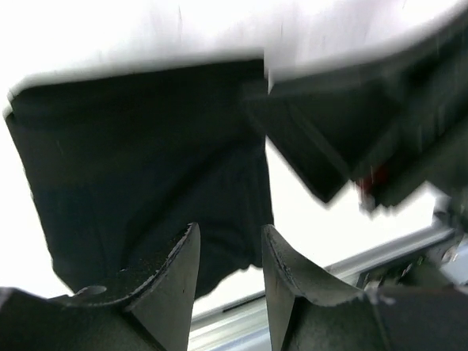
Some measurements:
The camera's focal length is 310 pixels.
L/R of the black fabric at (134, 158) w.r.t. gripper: left
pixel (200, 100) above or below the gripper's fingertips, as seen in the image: above
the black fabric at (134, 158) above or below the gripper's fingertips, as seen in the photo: above
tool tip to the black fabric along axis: 68 mm
